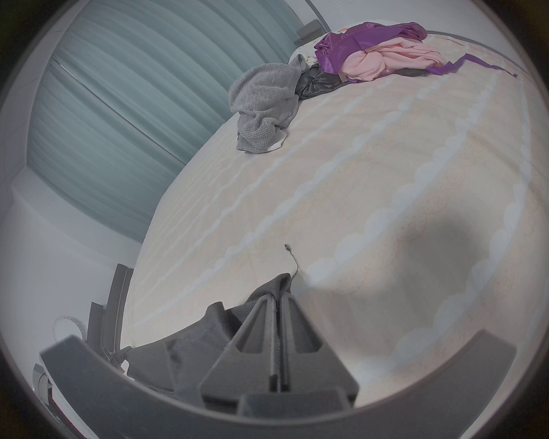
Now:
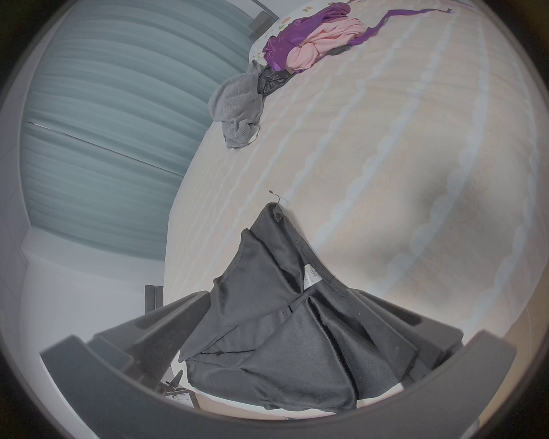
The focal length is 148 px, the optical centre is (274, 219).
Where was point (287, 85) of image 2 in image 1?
[336, 92]
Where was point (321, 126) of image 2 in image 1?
[401, 165]
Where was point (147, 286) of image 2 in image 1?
[119, 265]
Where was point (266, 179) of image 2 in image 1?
[285, 221]
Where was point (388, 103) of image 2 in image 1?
[498, 172]
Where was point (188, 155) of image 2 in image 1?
[197, 144]
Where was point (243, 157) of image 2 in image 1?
[254, 167]
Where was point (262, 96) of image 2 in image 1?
[298, 98]
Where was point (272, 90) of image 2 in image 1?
[314, 94]
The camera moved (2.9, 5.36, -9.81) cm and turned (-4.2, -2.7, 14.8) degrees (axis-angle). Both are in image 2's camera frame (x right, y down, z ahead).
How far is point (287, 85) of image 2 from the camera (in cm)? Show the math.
Match in image 1: (336, 92)
Lens distortion: too large to triangulate
Estimated depth: about 29.4 cm
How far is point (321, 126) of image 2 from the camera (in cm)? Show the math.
Match in image 1: (401, 165)
Lens distortion: too large to triangulate
Estimated depth: about 18.6 cm
